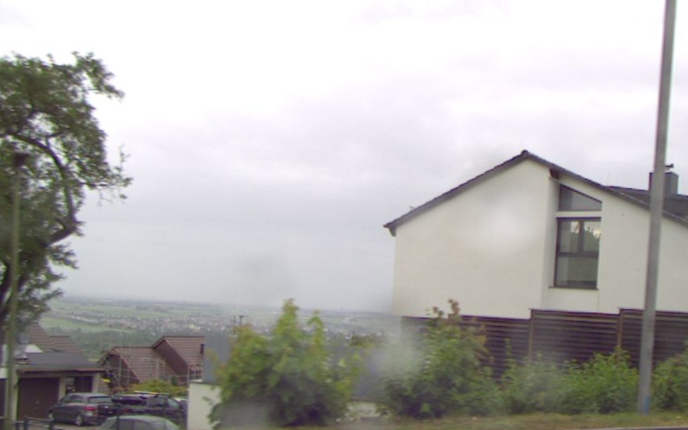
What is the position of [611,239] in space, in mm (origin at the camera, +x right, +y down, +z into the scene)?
(8153, 715, 25611)

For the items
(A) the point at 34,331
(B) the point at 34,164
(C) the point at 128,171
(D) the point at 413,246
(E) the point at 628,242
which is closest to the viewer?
(B) the point at 34,164

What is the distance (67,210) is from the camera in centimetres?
1584

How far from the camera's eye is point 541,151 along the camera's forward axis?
26.4 m

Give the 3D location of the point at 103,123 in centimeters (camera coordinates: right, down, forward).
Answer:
(-465, -165, 1700)

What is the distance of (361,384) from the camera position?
984 centimetres

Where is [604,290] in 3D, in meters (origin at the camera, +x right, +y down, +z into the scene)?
(7.97, 2.21, 25.52)

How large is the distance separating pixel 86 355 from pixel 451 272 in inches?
1085

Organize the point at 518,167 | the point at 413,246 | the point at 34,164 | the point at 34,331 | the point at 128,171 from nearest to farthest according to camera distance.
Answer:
the point at 34,164 < the point at 128,171 < the point at 518,167 < the point at 413,246 < the point at 34,331

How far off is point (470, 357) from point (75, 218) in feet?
29.1

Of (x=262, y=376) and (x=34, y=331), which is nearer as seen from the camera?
(x=262, y=376)

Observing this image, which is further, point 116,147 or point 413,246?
point 413,246

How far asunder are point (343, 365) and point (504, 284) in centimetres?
1858

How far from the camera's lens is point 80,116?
15.1 m

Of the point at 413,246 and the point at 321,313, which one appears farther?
the point at 413,246

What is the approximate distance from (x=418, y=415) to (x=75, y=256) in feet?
35.2

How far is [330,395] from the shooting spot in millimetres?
8900

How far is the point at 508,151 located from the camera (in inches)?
1068

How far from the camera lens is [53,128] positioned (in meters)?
16.8

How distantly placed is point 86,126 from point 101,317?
49860 millimetres

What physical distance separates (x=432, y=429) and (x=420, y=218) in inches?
829

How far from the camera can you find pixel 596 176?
85.4 feet

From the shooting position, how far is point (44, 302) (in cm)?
1782
